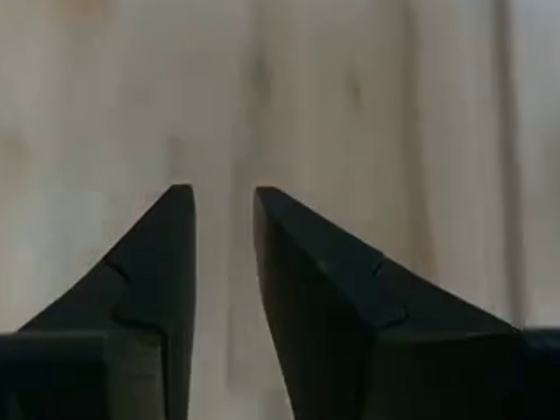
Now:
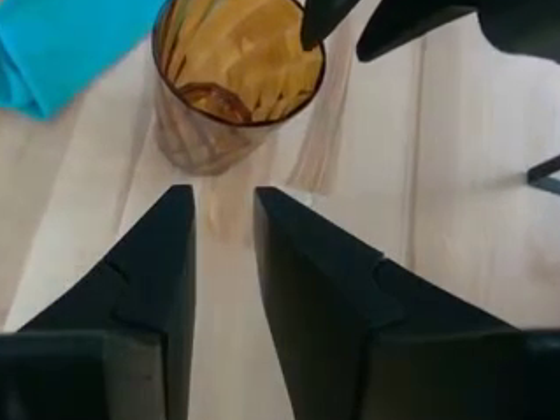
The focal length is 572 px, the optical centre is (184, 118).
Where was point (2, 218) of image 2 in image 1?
out of view
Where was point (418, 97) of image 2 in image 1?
out of view
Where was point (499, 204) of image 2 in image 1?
out of view
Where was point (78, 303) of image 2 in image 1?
on the gripper
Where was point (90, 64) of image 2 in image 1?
out of view
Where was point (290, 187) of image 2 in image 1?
out of view
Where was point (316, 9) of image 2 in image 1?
out of view
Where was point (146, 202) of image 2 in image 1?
out of view
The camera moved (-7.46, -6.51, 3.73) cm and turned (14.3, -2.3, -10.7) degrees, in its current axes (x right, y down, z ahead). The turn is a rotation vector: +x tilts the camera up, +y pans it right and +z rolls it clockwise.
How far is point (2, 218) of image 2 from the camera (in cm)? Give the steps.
Same point in image 1: out of view, so can't triangulate
Depth by eye ≈ 34.8 cm
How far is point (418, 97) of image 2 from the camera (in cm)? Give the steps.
Same point in image 1: out of view, so can't triangulate
Depth by eye ≈ 42.6 cm
